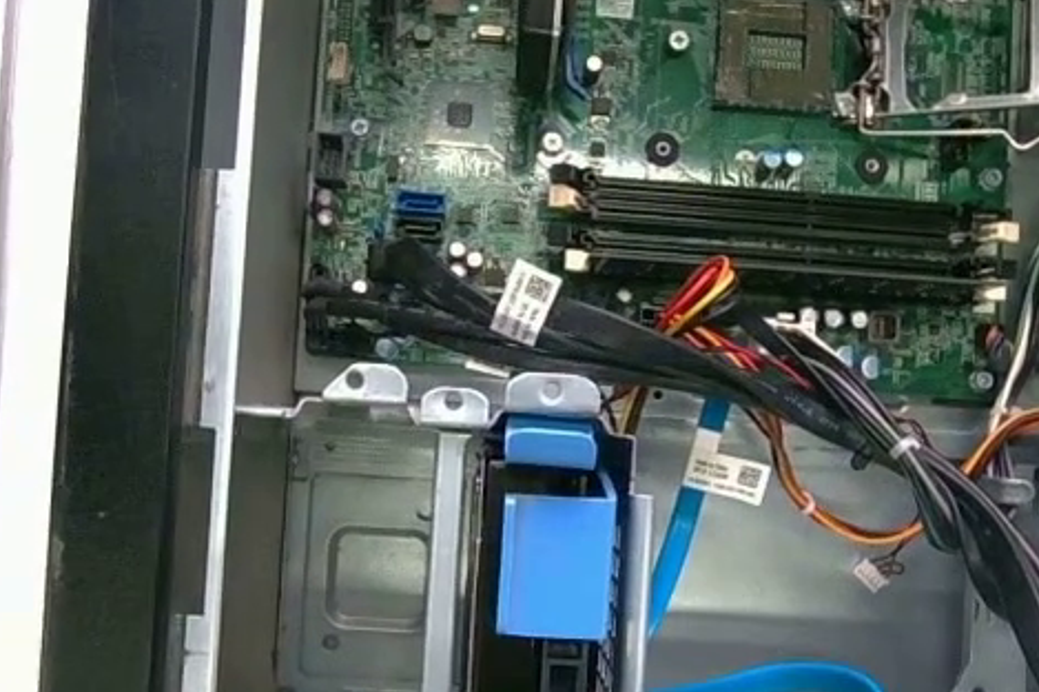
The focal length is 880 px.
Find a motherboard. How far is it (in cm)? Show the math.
Pixel: (610, 76)
Opposite edges: (322, 80), (993, 136)
Size in the image = √((993 - 322)² + (136 - 80)²) = 673 px
Actual size ≈ 23.1 cm
Depth = focal length · actual size / size in the image = 880 · 23.1 / 673 = 30.2 cm
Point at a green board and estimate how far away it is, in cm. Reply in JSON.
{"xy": [433, 116], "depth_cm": 30.8}
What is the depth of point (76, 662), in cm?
14.3
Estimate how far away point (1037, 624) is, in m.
0.212
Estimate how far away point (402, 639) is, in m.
0.317
